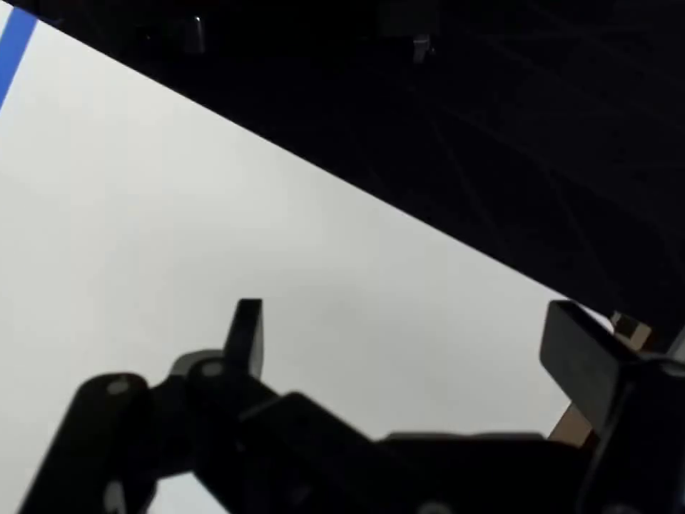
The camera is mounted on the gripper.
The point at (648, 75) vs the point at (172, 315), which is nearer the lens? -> The point at (172, 315)
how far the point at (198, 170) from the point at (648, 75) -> 115.4 centimetres
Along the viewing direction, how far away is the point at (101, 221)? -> 47.3 centimetres
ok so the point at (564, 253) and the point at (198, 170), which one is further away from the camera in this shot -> The point at (564, 253)
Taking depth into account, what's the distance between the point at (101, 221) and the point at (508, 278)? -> 38.3 centimetres
